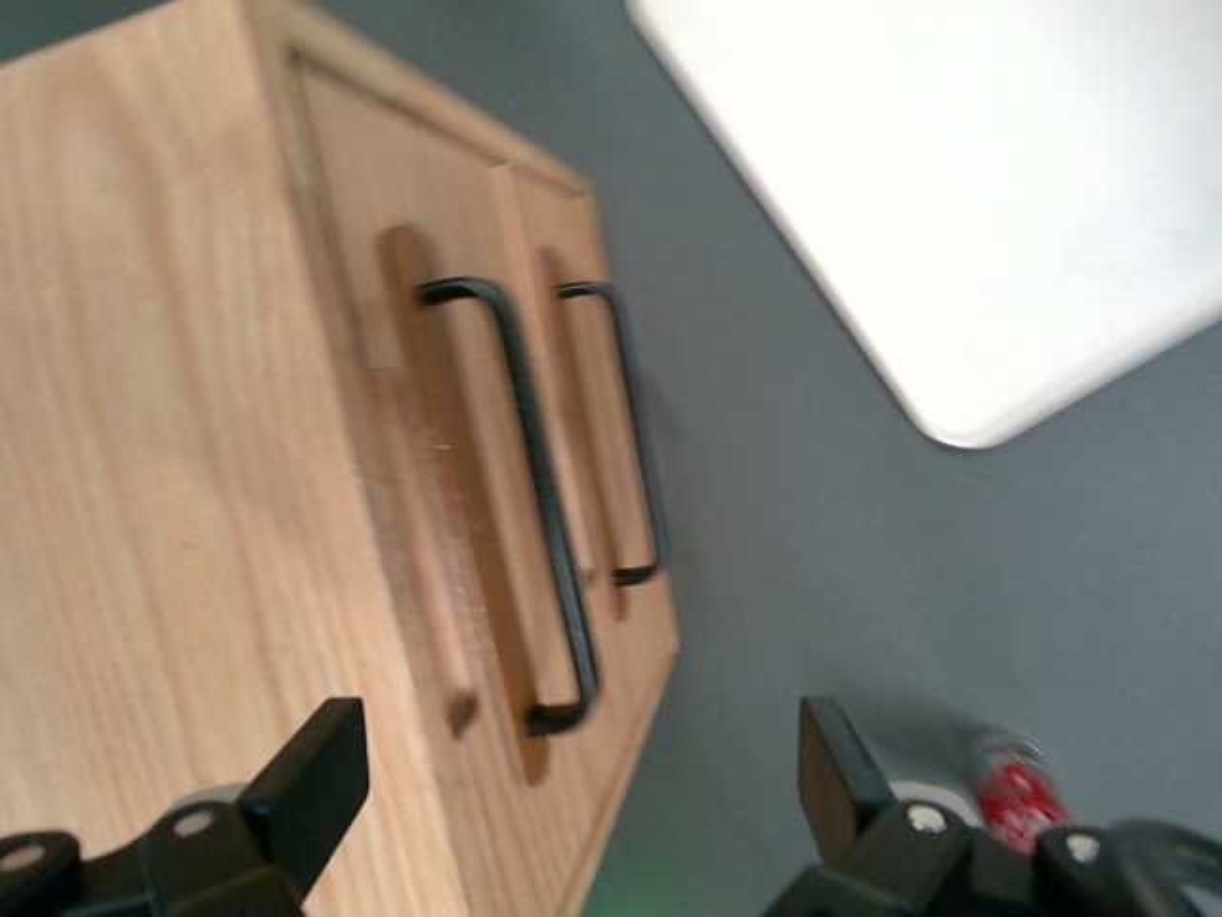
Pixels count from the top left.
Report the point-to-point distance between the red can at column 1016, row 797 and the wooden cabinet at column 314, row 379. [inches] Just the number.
19.0
